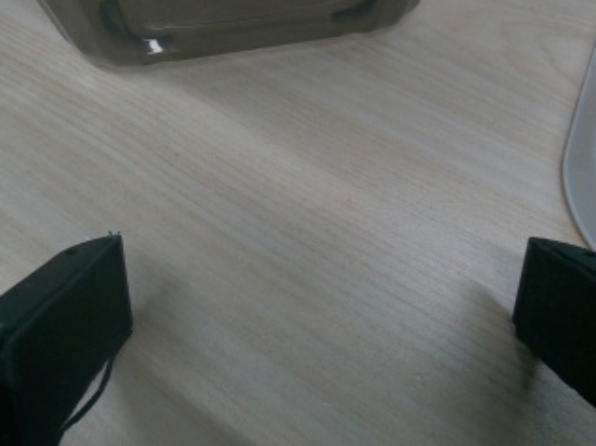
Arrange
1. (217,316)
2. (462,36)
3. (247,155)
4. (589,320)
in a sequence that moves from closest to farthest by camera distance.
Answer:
(589,320) → (217,316) → (247,155) → (462,36)

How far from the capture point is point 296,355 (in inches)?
3.68

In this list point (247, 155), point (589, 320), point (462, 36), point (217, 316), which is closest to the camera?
point (589, 320)

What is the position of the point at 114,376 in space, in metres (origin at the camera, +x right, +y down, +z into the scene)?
(-0.041, 0.035, 0.090)

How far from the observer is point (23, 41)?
13.6cm

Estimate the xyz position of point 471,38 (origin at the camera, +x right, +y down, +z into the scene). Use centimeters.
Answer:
(6.1, -6.5, 14.4)

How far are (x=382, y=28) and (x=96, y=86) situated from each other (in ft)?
0.325

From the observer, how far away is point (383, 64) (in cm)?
13.7

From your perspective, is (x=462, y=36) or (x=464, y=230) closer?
(x=464, y=230)

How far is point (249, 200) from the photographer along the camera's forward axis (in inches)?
4.39

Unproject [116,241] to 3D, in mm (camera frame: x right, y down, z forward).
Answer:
(-34, 4, 76)

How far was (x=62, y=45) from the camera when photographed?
13.6 centimetres

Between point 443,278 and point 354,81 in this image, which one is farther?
point 354,81

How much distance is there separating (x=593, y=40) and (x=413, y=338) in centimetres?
12.9

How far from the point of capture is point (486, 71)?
0.448 feet

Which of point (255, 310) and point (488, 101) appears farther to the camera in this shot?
point (488, 101)

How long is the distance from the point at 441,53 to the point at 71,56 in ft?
0.412

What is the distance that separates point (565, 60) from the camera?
0.460 ft

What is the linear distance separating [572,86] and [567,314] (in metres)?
0.096

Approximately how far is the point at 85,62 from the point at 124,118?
3.0 cm

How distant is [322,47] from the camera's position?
0.457 ft

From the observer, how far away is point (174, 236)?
106mm

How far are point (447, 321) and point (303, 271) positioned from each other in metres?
0.037
